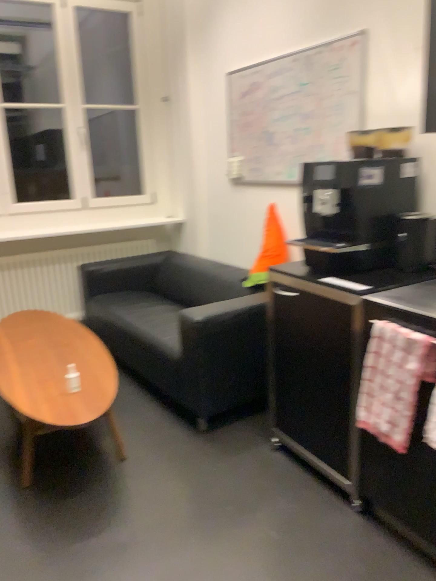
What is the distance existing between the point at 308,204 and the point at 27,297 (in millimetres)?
2595

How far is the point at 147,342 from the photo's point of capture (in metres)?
2.62

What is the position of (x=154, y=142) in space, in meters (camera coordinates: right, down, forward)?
(-0.53, -1.18, 4.09)

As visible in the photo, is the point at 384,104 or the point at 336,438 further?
the point at 384,104

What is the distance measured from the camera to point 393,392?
1587 mm

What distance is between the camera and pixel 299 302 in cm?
206

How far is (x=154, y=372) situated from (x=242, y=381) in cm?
68

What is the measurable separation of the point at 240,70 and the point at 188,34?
65cm

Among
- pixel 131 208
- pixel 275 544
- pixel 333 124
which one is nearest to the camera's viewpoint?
pixel 275 544

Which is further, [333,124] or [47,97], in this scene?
[47,97]

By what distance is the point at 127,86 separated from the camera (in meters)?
4.07

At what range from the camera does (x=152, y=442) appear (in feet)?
8.06

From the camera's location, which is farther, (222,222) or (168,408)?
(222,222)

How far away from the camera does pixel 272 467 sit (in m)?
2.22

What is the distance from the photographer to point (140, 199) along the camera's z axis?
4.25m

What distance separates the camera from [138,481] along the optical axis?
2162 mm

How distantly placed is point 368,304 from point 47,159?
302 centimetres

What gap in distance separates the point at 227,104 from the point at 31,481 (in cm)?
249

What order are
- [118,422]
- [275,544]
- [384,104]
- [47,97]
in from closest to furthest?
[275,544] < [384,104] < [118,422] < [47,97]

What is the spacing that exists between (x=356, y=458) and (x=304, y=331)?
1.77 ft

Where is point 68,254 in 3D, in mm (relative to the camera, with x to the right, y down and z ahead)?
(-1181, -237, 3863)

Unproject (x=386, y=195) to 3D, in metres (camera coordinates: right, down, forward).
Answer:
(0.71, -0.37, 2.04)

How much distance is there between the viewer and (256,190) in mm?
3291
